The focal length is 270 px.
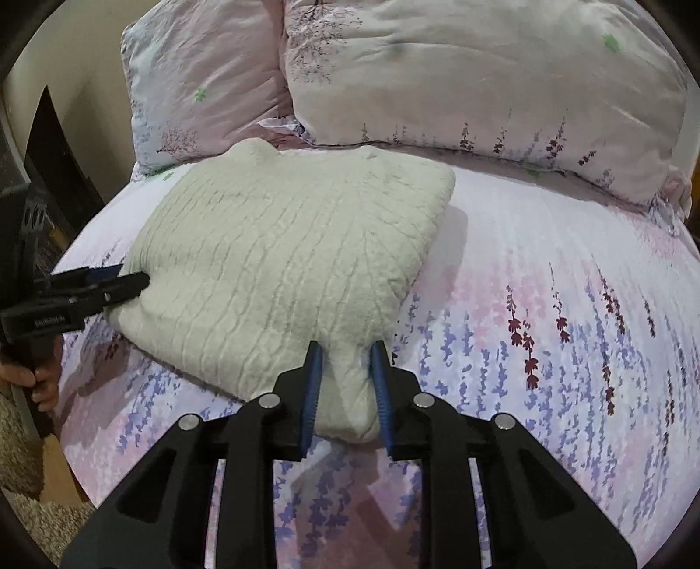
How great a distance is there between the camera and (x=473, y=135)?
231 millimetres

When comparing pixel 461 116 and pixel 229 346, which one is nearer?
pixel 229 346

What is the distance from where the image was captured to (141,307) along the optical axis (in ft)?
0.411

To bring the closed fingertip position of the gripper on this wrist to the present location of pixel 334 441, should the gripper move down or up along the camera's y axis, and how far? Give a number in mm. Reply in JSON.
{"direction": "down", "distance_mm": 39}

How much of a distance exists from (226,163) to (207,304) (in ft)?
0.519

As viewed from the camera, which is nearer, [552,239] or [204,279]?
[204,279]

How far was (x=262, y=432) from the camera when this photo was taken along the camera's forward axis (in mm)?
63

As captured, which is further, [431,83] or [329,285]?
[431,83]

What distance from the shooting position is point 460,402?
12.1cm

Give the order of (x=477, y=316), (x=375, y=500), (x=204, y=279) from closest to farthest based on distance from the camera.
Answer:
(x=375, y=500)
(x=204, y=279)
(x=477, y=316)

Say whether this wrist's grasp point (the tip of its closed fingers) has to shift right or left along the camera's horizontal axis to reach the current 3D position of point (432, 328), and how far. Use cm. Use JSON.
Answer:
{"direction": "right", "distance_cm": 4.7}

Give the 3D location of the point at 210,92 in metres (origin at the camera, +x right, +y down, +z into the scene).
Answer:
(-0.205, -0.286, 0.281)

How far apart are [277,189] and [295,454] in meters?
0.156

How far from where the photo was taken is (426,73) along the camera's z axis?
0.191 m

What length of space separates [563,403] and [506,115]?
25.1cm

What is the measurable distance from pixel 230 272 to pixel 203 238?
37mm

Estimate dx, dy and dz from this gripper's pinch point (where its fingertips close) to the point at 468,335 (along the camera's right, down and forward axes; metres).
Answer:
(0.068, -0.008, 0.015)

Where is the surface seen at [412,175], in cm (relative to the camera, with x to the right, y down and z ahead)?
(4.0, -7.1, 15.9)

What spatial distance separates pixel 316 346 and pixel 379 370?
28 mm

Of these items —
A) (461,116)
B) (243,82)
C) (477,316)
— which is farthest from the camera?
(243,82)

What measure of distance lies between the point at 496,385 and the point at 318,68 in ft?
1.122

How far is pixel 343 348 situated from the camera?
0.361 feet

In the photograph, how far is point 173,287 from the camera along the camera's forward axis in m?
0.129

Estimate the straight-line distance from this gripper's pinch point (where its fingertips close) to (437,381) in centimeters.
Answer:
4.7

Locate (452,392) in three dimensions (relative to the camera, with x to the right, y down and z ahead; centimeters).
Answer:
(5.4, 5.5, 12.5)

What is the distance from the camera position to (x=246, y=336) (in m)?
0.111

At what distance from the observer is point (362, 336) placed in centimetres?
11.1
